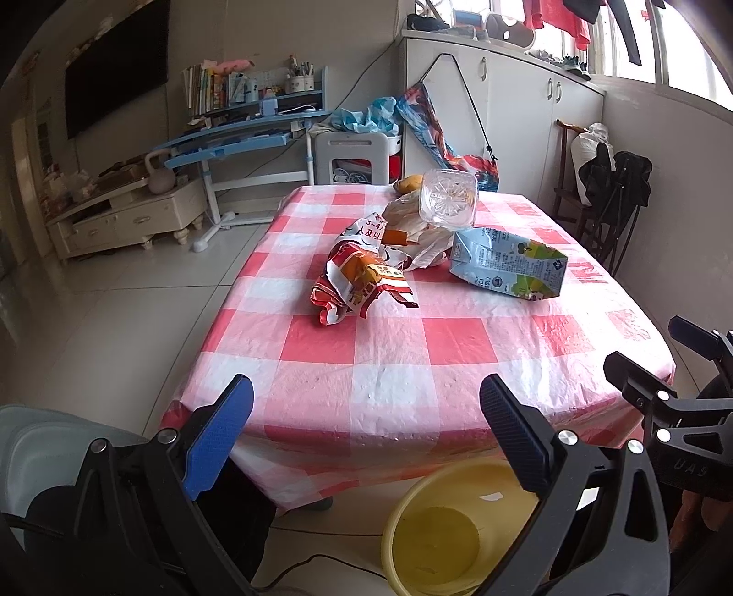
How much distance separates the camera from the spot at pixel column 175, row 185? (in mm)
about 1187 millimetres

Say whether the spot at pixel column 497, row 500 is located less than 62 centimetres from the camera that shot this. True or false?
true

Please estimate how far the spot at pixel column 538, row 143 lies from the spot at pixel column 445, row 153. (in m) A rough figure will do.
about 0.56 metres

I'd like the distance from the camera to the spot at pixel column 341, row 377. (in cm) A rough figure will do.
about 19 centimetres

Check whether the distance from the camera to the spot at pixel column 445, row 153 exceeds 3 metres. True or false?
false

